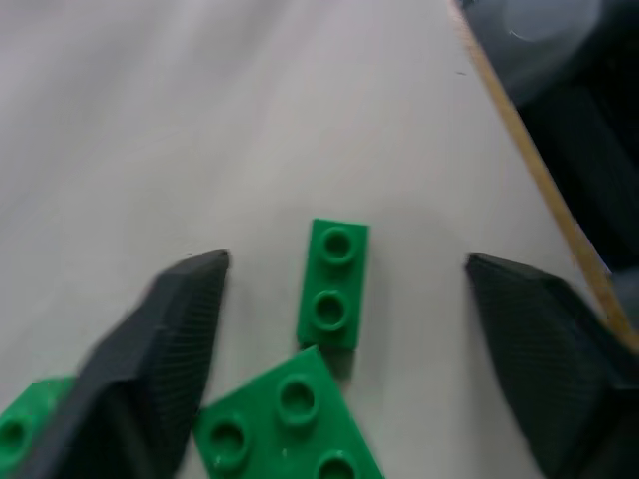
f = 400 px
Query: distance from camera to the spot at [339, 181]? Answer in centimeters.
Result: Estimated at 11.2 cm.
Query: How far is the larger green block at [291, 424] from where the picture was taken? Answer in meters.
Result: The larger green block at [291, 424] sits about 0.078 m away.
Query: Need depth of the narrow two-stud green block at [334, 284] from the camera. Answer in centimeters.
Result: 9.7 cm or so.
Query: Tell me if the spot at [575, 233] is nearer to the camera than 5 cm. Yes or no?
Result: No.
